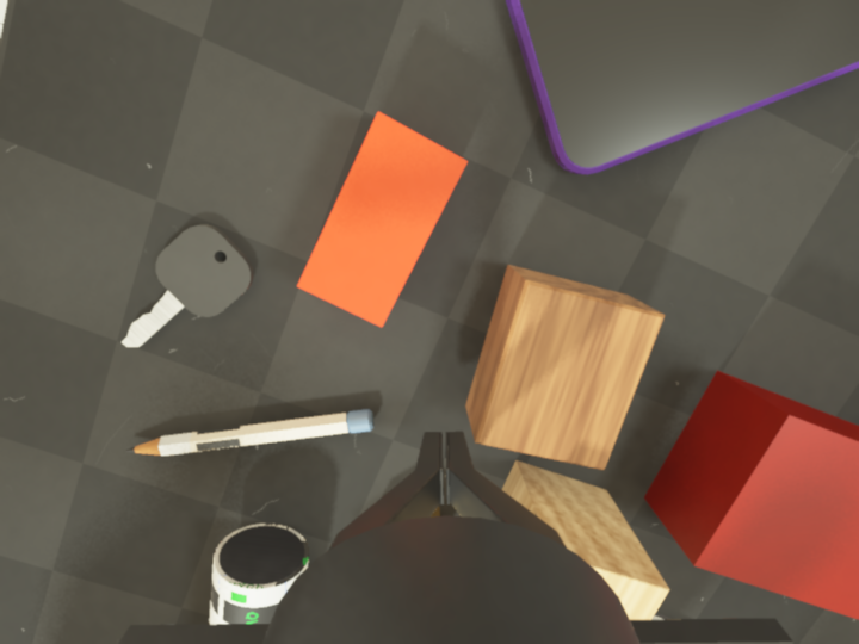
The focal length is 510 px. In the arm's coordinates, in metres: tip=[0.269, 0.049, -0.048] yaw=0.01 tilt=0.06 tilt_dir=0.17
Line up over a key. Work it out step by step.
Key: pixel (195, 279)
Going straight down, the gripper lands at: (439, 414)
Offset right in the picture ≈ -0.080 m
Offset up in the picture ≈ 0.055 m
Picture right, in the arm's axes = (cos(yaw), sin(yaw)) = (cos(0.01), sin(0.01)) = (1.000, 0.010)
Picture up, in the arm's axes = (-sin(yaw), cos(yaw)) = (-0.010, 1.000)
Move = offset right × picture right + offset up × picture up = -0.080 × (1.000, 0.010) + 0.055 × (-0.010, 1.000) = (-0.081, 0.054) m
New position = tip + move = (0.269, 0.049) + (-0.081, 0.054) = (0.188, 0.103) m
Length of the move = √((-0.081)² + 0.054²) = 0.097 m
Lined up before the move (within 0.02 m)? 0.097 ≥ 0.02, so no
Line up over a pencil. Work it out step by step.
Pencil: pixel (259, 433)
Going straight down, the gripper lands at: (439, 414)
Offset right in the picture ≈ -0.065 m
Offset up in the picture ≈ 0.000 m
Picture right, in the arm's axes = (cos(yaw), sin(yaw)) = (cos(0.01), sin(0.01)) = (1.000, 0.010)
Picture up, in the arm's axes = (-sin(yaw), cos(yaw)) = (-0.010, 1.000)
Move = offset right × picture right + offset up × picture up = -0.065 × (1.000, 0.010) + 0.000 × (-0.010, 1.000) = (-0.065, -0.001) m
New position = tip + move = (0.269, 0.049) + (-0.065, -0.001) = (0.204, 0.048) m
Length of the move = √((-0.065)² + (-0.001)²) = 0.065 m
Lined up before the move (within 0.02 m)? 0.065 ≥ 0.02, so no
